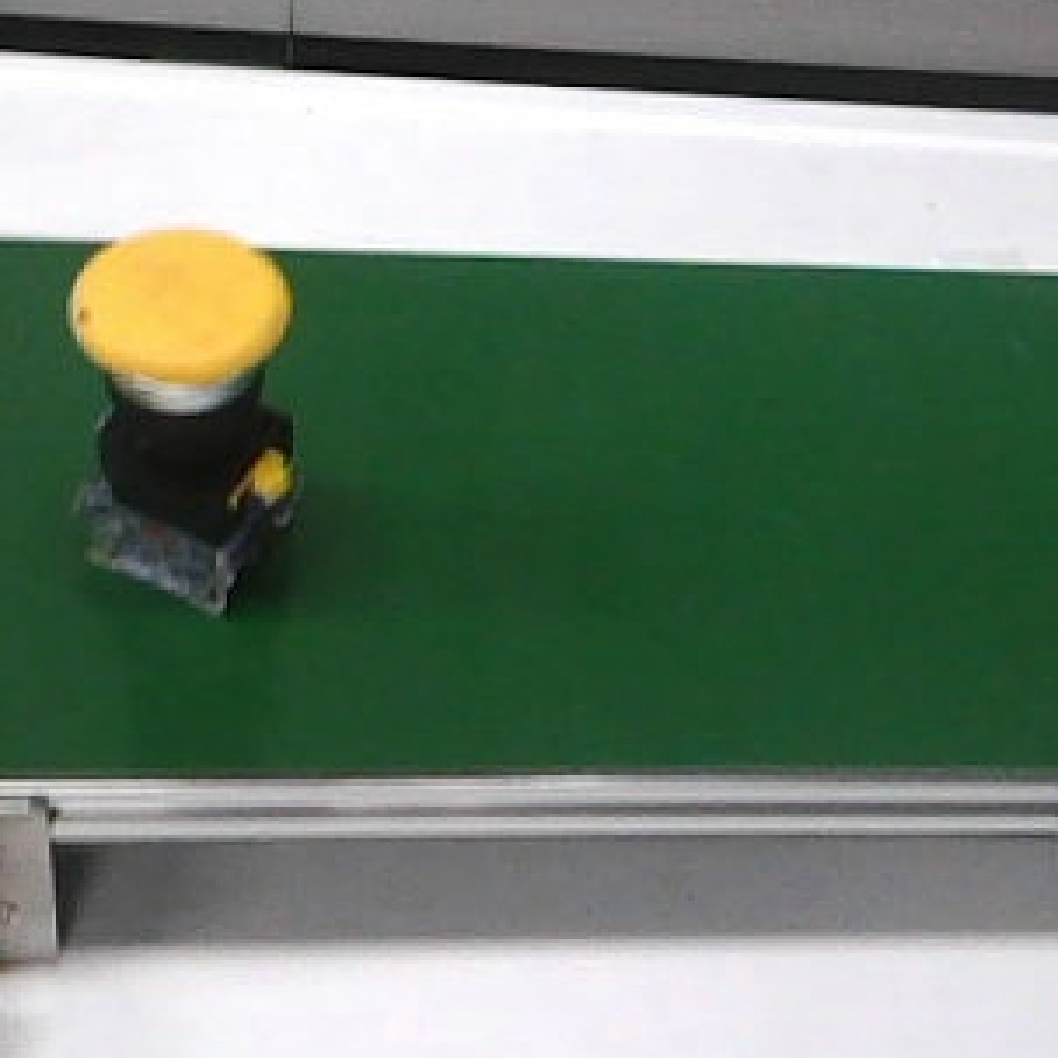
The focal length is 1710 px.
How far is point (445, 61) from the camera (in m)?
0.59
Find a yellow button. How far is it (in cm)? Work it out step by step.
Pixel: (169, 305)
Edges: (71, 309), (291, 309)
Size in pixels = 291 - 71 = 220 px
True size: about 3.8 cm
Distance = focal length * true size / size in pixels = 1710 * 3.8 / 220 = 29.5 cm
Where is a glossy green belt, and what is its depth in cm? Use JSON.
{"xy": [644, 518], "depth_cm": 37.8}
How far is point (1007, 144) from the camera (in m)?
0.60
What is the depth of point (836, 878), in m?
0.40
